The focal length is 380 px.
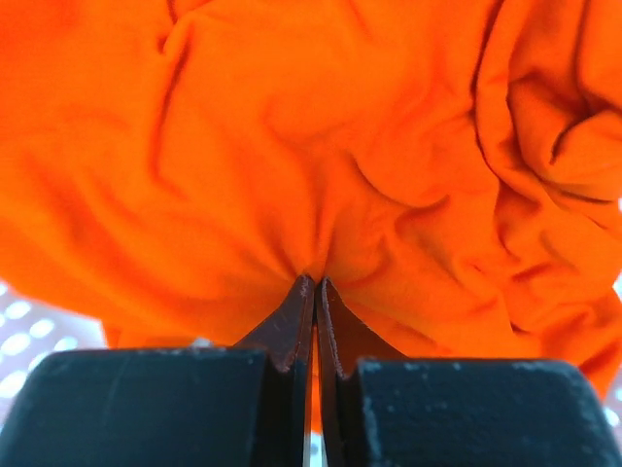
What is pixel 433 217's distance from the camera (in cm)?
13.1

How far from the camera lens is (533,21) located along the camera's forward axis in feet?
0.367

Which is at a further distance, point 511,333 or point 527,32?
point 511,333

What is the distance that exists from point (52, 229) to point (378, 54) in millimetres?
120

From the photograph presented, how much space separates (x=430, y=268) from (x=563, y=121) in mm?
61

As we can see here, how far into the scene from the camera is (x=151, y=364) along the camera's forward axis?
33mm

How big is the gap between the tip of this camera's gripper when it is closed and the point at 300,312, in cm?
4.6

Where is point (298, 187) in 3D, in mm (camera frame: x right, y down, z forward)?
(-7, -18, 130)

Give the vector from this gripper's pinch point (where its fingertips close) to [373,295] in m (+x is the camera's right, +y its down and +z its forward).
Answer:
(0.021, 0.002, -0.012)

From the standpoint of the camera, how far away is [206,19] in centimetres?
11.6

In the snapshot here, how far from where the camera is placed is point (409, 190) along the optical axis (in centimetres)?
13.0

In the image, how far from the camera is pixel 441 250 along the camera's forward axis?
131mm

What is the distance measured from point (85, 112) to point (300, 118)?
7.0 centimetres

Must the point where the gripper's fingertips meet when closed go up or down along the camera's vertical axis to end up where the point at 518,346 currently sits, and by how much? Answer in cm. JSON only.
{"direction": "down", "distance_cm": 2.2}

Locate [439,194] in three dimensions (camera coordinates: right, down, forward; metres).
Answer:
(0.041, -0.015, 0.130)

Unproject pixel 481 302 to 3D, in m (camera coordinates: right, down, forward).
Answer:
(0.058, 0.022, 0.136)

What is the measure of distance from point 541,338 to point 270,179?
4.66 inches

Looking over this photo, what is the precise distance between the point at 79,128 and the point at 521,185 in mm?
146

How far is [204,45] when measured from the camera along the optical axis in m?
0.117

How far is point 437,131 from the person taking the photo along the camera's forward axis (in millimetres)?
128

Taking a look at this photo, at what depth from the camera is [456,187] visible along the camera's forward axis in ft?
0.426

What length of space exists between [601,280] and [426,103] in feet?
0.290

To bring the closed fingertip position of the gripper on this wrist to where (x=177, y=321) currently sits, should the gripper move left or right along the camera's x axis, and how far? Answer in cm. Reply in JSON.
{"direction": "left", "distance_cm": 4.9}

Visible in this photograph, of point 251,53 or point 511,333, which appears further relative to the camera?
point 511,333
